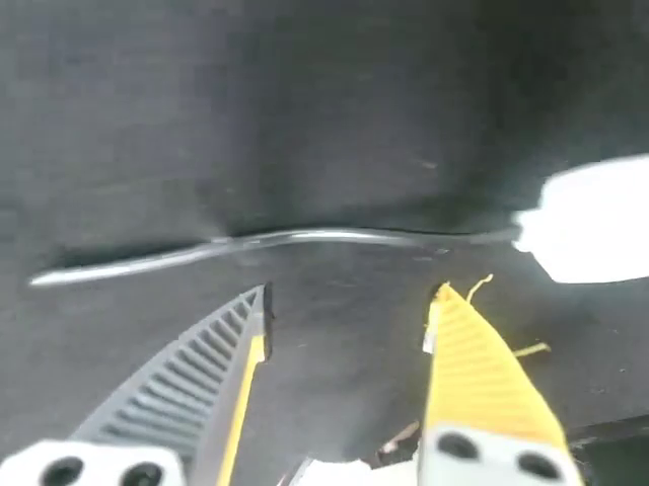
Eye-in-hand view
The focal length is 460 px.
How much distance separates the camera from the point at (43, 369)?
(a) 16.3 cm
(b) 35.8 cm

a

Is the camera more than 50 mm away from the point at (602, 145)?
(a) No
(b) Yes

b

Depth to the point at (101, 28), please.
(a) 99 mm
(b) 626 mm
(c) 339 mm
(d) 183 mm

a

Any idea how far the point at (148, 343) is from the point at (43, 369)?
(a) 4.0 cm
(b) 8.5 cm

a

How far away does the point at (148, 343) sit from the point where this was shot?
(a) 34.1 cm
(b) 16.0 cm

b

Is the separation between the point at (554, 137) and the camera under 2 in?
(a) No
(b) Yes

a

